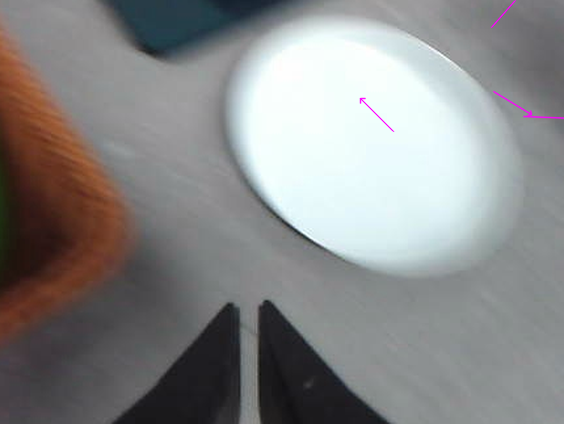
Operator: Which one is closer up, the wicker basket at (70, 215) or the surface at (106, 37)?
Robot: the wicker basket at (70, 215)
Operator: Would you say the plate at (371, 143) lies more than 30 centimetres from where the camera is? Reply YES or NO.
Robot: YES
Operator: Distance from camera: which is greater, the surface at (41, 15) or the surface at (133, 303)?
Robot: the surface at (41, 15)
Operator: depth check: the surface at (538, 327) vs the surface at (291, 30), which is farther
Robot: the surface at (291, 30)
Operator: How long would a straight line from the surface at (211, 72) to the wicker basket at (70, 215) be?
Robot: about 16.1 centimetres
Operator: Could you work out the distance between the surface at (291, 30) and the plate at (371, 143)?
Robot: about 11.4 centimetres
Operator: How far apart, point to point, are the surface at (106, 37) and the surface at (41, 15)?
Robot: about 5.1 centimetres
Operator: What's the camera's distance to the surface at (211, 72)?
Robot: about 42.7 centimetres
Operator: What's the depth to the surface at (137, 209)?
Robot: about 37.4 centimetres
